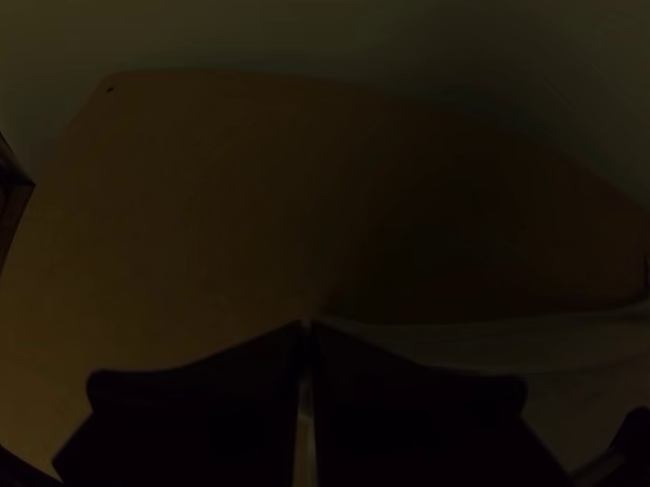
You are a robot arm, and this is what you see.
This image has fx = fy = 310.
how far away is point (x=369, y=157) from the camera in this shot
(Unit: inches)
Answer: approximately 8.7 inches
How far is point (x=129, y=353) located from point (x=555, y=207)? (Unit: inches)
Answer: approximately 14.0 inches
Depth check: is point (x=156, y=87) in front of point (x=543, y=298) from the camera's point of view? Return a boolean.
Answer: false
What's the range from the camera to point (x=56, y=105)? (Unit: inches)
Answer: approximately 11.2 inches
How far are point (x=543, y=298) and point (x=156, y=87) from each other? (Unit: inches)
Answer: approximately 14.7 inches
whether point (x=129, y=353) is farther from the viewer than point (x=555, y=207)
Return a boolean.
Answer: false
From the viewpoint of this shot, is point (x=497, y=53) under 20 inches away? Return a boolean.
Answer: true
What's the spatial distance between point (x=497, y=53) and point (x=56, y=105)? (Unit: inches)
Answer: approximately 21.4 inches
